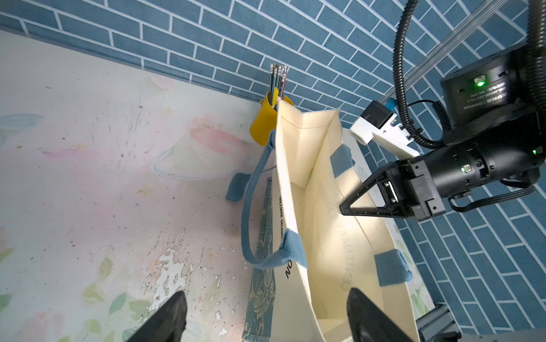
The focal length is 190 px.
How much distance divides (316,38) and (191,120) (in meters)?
0.424

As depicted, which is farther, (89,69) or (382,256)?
(89,69)

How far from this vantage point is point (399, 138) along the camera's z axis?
9.14 inches

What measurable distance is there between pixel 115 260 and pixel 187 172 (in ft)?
0.635

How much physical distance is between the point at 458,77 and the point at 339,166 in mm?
157

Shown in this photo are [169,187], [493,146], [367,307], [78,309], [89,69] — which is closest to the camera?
[367,307]

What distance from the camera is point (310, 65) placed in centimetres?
62.5

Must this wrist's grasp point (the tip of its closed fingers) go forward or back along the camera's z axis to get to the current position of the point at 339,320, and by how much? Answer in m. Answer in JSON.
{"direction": "forward", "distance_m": 0.173}

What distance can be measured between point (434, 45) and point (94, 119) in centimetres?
100.7

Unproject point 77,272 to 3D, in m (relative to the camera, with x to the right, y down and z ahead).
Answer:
(-0.280, 0.122, 0.281)

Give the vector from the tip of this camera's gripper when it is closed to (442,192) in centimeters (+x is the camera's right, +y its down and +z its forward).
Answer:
(20.0, -4.1, 12.1)

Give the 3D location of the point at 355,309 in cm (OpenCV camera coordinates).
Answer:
(3.6, 4.8, 7.7)

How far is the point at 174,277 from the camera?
1.093 ft

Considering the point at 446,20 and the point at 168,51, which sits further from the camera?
the point at 446,20

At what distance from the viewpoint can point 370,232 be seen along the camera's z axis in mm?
268

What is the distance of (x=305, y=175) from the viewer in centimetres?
40.7

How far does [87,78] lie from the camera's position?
1.373 feet

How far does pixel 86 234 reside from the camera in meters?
0.304

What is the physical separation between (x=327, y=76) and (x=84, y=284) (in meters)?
0.795

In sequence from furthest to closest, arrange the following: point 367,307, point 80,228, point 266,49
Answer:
1. point 266,49
2. point 80,228
3. point 367,307

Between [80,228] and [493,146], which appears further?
[80,228]

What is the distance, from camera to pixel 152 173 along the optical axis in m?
0.393

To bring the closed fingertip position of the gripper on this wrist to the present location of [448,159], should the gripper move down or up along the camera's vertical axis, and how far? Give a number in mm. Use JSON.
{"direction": "up", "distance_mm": 75}

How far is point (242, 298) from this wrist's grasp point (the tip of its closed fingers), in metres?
0.319

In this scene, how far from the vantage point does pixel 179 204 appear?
39.0cm

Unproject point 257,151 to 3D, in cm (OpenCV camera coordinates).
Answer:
(-2.9, -8.5, 55.5)

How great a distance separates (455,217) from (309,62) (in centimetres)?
68.0
